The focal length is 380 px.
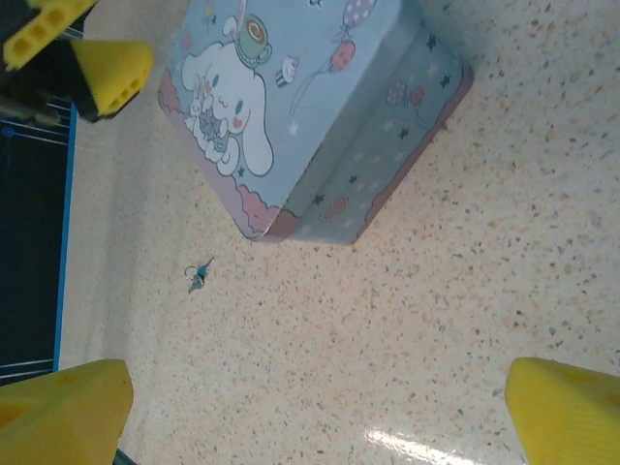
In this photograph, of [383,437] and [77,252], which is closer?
[383,437]

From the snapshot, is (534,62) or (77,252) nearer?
(534,62)

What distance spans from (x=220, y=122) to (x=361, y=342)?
0.153 metres

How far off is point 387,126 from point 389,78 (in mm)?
24

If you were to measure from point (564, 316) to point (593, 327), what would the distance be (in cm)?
1.0

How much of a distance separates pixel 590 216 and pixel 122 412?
18.0 centimetres

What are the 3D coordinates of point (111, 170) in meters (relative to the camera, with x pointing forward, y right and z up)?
(0.551, -0.292, 0.096)

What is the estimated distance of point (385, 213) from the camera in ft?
0.730

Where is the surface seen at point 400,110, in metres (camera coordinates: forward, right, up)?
(0.174, 0.041, 0.058)

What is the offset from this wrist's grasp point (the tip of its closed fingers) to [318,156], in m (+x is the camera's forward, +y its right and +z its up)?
(0.072, 0.002, 0.069)

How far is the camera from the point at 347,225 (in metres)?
0.216

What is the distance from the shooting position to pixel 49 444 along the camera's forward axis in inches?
2.69

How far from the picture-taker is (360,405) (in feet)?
0.731

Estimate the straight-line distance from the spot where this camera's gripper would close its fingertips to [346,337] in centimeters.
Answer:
14.5

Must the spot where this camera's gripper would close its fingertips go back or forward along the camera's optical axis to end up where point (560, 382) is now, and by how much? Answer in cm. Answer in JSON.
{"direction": "back", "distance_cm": 1.8}

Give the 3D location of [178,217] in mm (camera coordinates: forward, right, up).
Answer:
(397, -139, 20)

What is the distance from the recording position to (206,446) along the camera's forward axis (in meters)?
0.328

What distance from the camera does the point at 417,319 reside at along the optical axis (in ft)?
0.666

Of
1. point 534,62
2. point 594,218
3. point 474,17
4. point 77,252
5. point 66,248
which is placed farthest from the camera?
point 66,248

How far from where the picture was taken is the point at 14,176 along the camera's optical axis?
704 millimetres

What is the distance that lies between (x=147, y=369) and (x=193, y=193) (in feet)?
0.673

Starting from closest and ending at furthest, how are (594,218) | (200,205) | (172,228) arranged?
(594,218) < (200,205) < (172,228)

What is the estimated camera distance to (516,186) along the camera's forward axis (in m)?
0.174

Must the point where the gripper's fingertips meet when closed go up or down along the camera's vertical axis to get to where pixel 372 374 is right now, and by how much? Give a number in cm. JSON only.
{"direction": "down", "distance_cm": 4.5}

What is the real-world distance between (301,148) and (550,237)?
0.377 ft

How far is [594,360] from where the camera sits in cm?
14.9

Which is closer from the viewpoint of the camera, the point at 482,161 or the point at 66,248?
the point at 482,161
